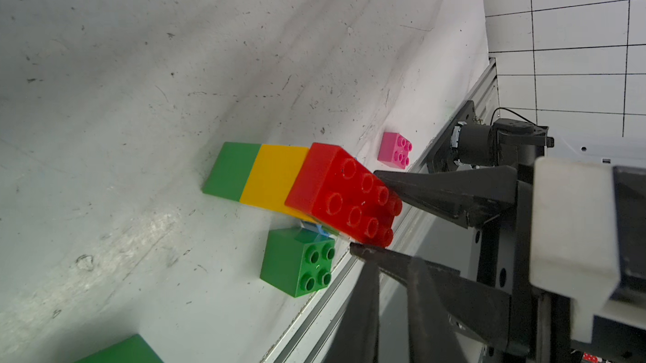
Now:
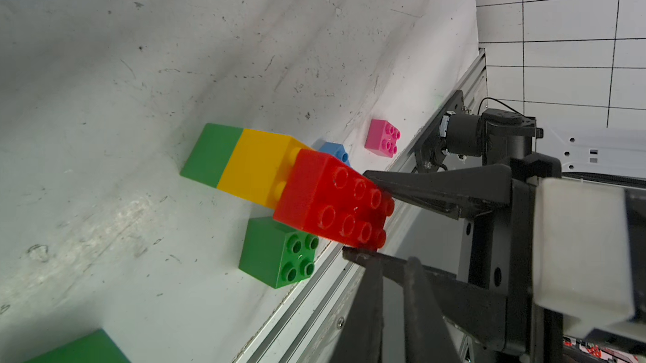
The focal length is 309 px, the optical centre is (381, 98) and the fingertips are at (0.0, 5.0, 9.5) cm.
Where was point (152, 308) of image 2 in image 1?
[182, 316]
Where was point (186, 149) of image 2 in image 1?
[210, 166]
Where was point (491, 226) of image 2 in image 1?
[498, 233]
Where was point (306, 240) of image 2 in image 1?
[323, 250]
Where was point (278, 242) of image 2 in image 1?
[297, 252]
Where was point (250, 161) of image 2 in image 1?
[269, 174]
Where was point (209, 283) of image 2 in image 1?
[232, 292]
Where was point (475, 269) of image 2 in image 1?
[483, 277]
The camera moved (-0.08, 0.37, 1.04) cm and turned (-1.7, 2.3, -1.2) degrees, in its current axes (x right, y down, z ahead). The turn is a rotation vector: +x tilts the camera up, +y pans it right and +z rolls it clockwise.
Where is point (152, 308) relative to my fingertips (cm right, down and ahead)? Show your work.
Match in image 1: (182, 316)
Lens distortion: small
Without the rotation = (182, 316) rotated by (1.7, -2.3, 1.2) degrees = (164, 304)
Disparity in x = 164 - 152 = 12 px
Pixels from centre = 164 - 381 = -217 px
Depth = (focal length × move right - pixels from centre × move ahead) / disparity = (309 × (-0.08) - (-217) × 1.04) / 12 = (-24.72 - (-225.68)) / 12 = 200.96 / 12 = 16.7 cm
Right of the camera ≈ -12.4 cm
Down from the camera ≈ 10.7 cm
Offset = (right, down, depth) - fingertips = (-12.4, 10.7, 16.7) - (0.0, 5.0, 9.5) = (-12.4, 5.7, 7.2) cm
Between the fingers? no
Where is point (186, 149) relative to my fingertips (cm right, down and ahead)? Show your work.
Match in image 1: (210, 166)
Lens distortion: small
Without the rotation = (210, 166) rotated by (1.7, -2.3, 1.2) degrees = (193, 154)
Disparity in x = 193 - 186 = 7 px, too small to triangulate
Depth ≈ 17.9 cm
Right of the camera ≈ -11.4 cm
Down from the camera ≈ 2.8 cm
Offset = (right, down, depth) - fingertips = (-11.4, 2.8, 17.9) - (0.0, 5.0, 9.5) = (-11.4, -2.2, 8.4) cm
Between the fingers? no
